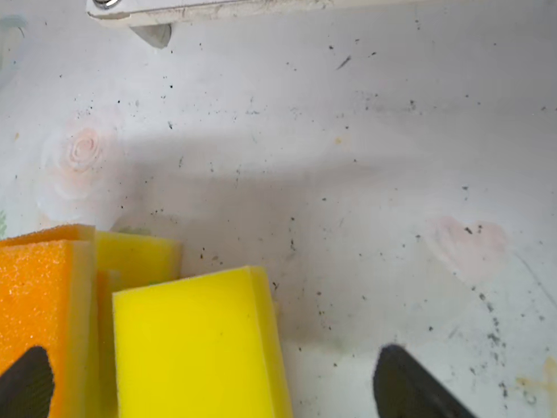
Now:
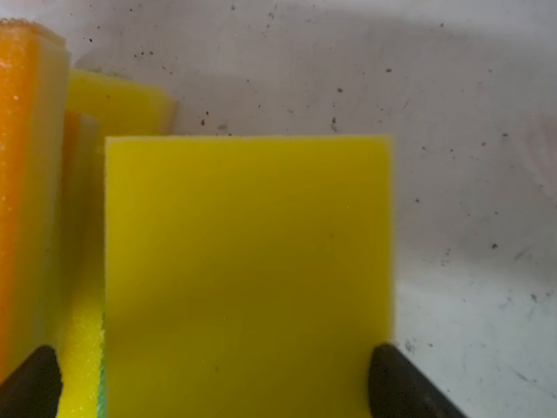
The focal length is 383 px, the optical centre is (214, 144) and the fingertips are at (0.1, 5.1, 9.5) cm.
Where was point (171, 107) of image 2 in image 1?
[178, 249]
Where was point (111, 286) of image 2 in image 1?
[121, 400]
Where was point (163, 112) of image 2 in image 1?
[171, 254]
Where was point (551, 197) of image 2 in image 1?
[464, 282]
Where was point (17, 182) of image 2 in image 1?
[63, 328]
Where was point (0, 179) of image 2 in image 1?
[55, 327]
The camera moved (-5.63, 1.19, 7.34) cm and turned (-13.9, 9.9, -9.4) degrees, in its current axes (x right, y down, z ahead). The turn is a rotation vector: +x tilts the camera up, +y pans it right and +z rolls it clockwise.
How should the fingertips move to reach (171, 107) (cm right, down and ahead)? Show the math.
Match in image 1: (178, 249)
Lens distortion: small
Without the rotation = (178, 249) rotated by (13.9, -9.9, 9.4) degrees = (103, 143)
Parallax in x = 103 - 171 = -68 px
Pixels from centre = 103 - 214 = -111 px
Depth = (focal length * move right - pixels from centre * move ahead) / parallax = (383 * (-5.63) - (-111) * 7.34) / (-68) = (-2156.29 - (-814.74)) / (-68) = -1341.55 / (-68) = 19.7 cm
Right of the camera: about -2.2 cm
Down from the camera: about -1.7 cm
Offset = (right, down, depth) - fingertips = (-2.2, -1.7, 19.7) - (0.1, 5.1, 9.5) = (-2.3, -6.8, 10.2) cm
Between the fingers? no
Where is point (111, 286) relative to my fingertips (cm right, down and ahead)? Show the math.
Match in image 1: (121, 400)
Lens distortion: small
Without the rotation = (121, 400) rotated by (13.9, -9.9, 9.4) degrees = (31, 272)
Parallax in x = 31 - 111 = -80 px
Pixels from centre = 31 - 214 = -183 px
Depth = (focal length * move right - pixels from centre * move ahead) / parallax = (383 * (-5.63) - (-183) * 7.34) / (-80) = (-2156.29 - (-1343.22)) / (-80) = -813.07 / (-80) = 10.2 cm
Right of the camera: about -2.7 cm
Down from the camera: about 3.5 cm
Offset = (right, down, depth) - fingertips = (-2.7, 3.5, 10.2) - (0.1, 5.1, 9.5) = (-2.8, -1.6, 0.7) cm
Between the fingers? maybe
